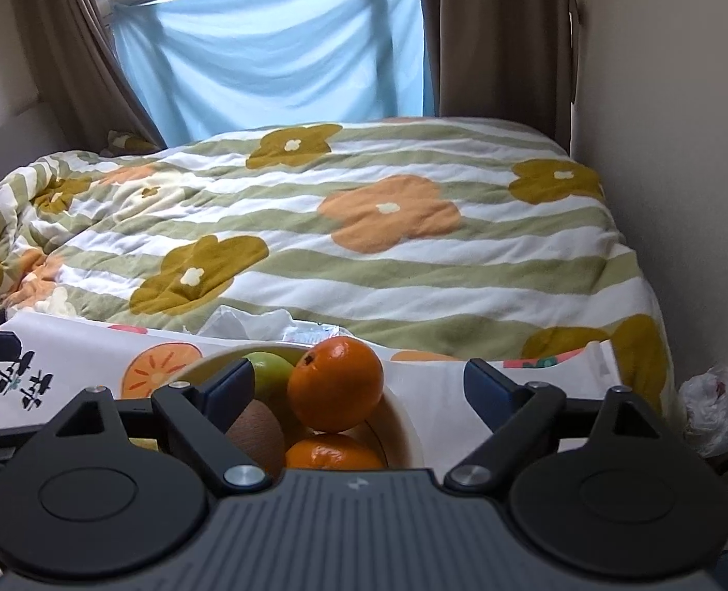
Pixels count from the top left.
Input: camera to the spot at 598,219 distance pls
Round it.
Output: That's 0.62 m.
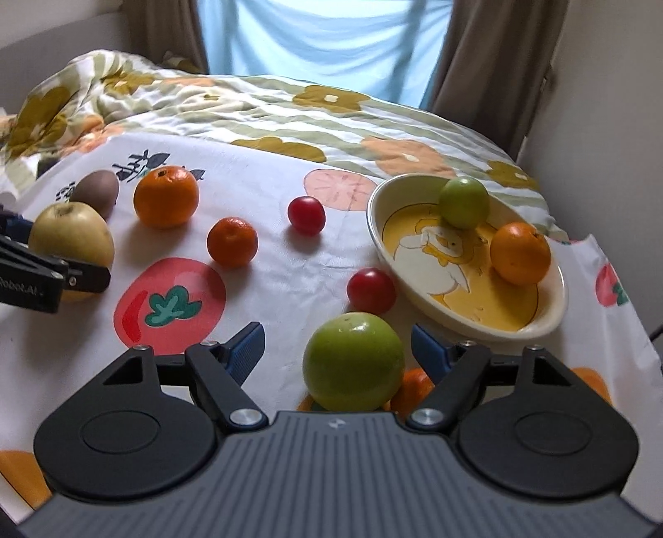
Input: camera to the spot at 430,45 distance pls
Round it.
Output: That's 1.21 m.
